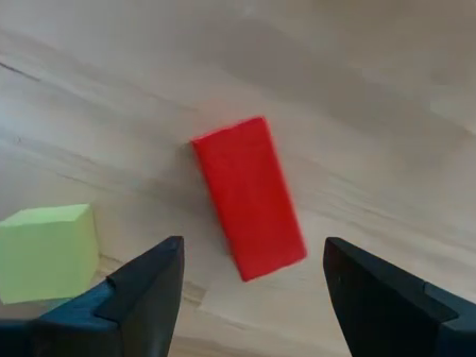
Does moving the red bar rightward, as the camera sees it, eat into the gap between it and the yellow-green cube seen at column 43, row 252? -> No
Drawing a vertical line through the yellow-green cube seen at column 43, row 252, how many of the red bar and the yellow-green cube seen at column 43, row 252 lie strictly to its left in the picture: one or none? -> None
